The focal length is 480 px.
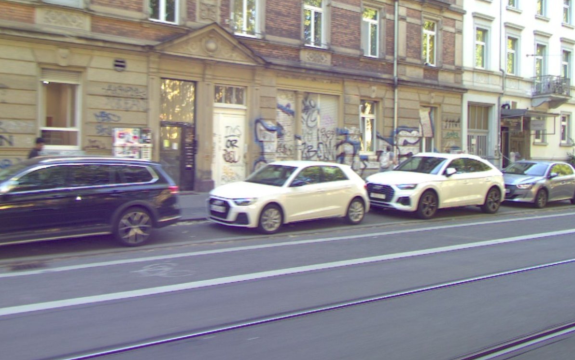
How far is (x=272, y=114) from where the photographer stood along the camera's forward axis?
57.8 feet

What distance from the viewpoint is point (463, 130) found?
25118 mm

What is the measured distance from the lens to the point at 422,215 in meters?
12.8

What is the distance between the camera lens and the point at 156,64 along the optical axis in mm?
14652

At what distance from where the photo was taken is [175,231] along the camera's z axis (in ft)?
30.4

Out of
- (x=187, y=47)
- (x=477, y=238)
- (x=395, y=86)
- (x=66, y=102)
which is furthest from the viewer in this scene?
(x=395, y=86)

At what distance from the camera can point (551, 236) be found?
9748 millimetres

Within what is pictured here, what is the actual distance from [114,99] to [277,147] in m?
6.60

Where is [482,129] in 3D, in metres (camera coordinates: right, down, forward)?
(10.01, -2.58, 26.12)

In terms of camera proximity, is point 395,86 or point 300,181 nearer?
point 300,181

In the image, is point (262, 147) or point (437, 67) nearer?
point (262, 147)

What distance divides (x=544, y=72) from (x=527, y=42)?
6.43 feet

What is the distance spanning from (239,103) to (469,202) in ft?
26.7

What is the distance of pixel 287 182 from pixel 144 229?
3.30 metres

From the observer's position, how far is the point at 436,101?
2332 centimetres

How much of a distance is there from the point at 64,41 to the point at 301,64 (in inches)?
341

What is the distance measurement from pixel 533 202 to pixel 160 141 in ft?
39.8

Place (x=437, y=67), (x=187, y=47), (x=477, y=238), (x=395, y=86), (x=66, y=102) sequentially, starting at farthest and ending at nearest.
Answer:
(x=437, y=67), (x=395, y=86), (x=187, y=47), (x=66, y=102), (x=477, y=238)

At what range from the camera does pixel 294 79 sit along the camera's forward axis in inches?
718

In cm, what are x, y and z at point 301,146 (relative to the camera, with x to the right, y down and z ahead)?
(51, -127, 1891)

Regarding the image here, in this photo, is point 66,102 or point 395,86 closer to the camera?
point 66,102

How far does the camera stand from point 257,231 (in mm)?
9651

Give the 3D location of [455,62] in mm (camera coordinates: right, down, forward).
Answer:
(8018, -5478, 23925)
